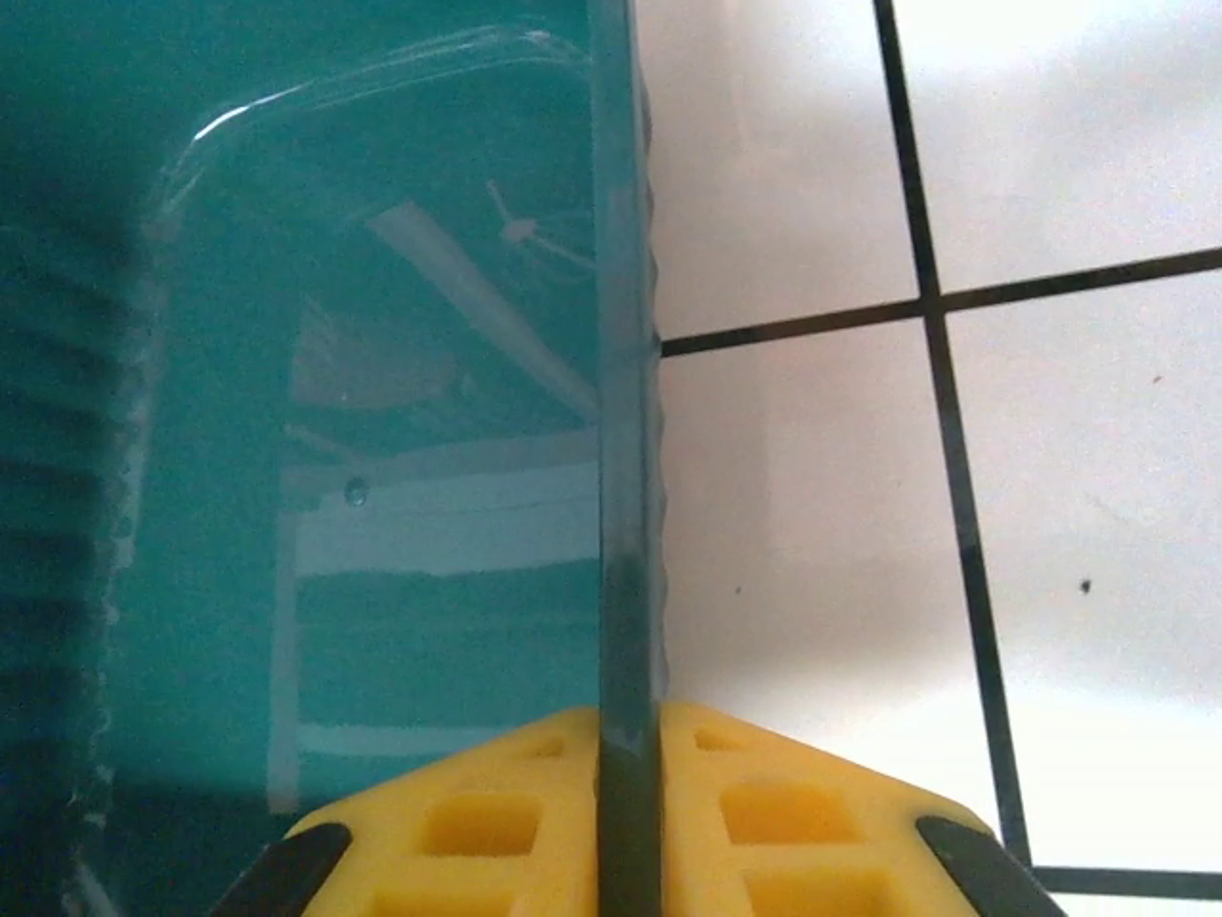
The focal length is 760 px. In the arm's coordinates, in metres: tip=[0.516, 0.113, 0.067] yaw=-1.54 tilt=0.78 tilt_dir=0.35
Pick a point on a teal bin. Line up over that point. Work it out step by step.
Teal bin: pixel (333, 505)
Where the gripper would land: (709, 719)
Gap right in the picture ≈ -0.085 m
Gap up in the picture ≈ 0.047 m
Picture right, in the arm's axes = (cos(yaw), sin(yaw)) = (cos(-1.54), sin(-1.54)) = (0.031, -1.000)
Picture up, in the arm's axes = (-sin(yaw), cos(yaw)) = (1.000, 0.031)
Move = gap right · picture right + gap up · picture up = -0.085 · (0.031, -1.000) + 0.047 · (1.000, 0.031) = (0.044, 0.086) m
Target = tip + move = (0.516, 0.113) + (0.044, 0.086) = (0.560, 0.199) m
Length of the move = √(0.044² + 0.086²) = 0.097 m
Lined up before moving (within 0.02 m)? 0.097 ≥ 0.02, so no
